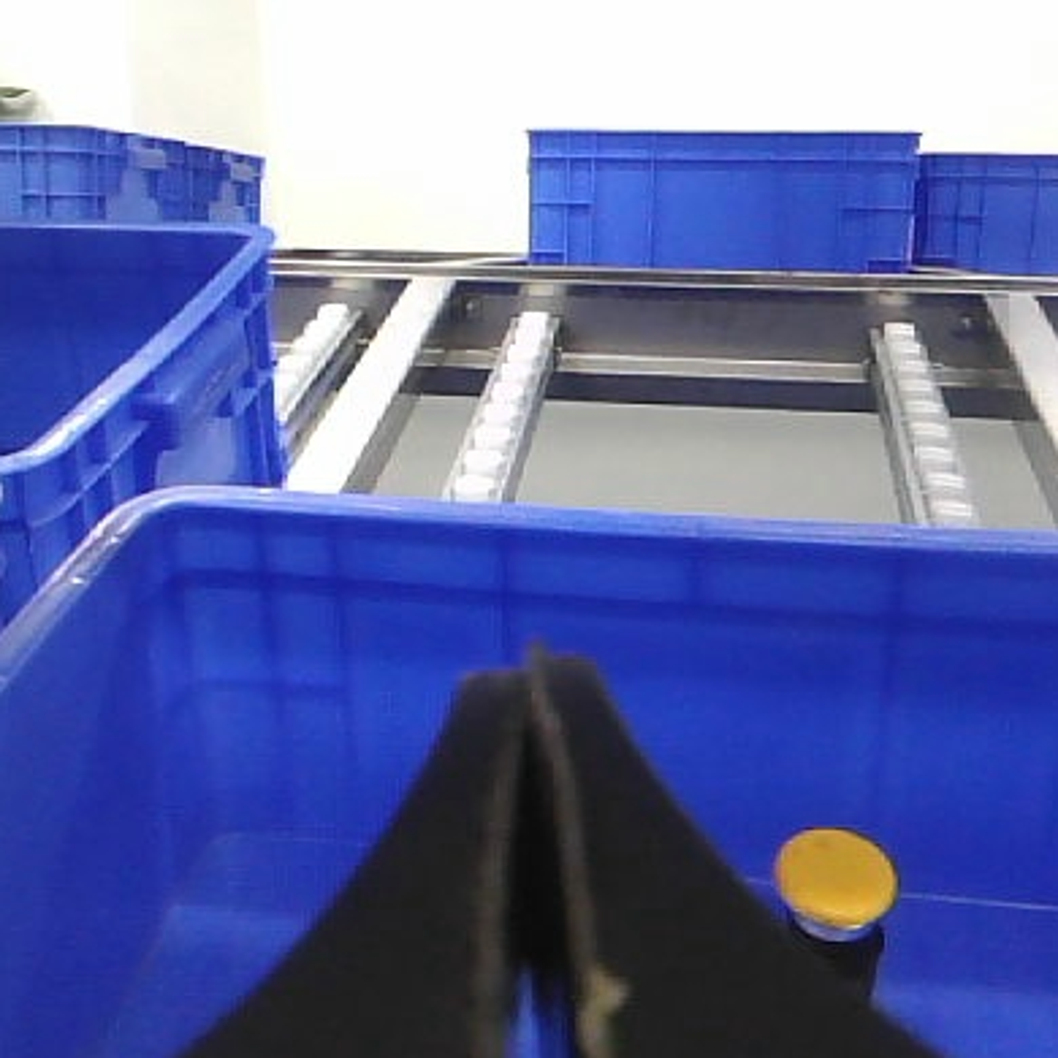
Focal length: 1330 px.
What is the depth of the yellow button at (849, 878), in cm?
42.5
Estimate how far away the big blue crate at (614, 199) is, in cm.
148.0
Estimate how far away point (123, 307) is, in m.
0.850
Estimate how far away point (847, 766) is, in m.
0.502
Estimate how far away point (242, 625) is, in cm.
51.8
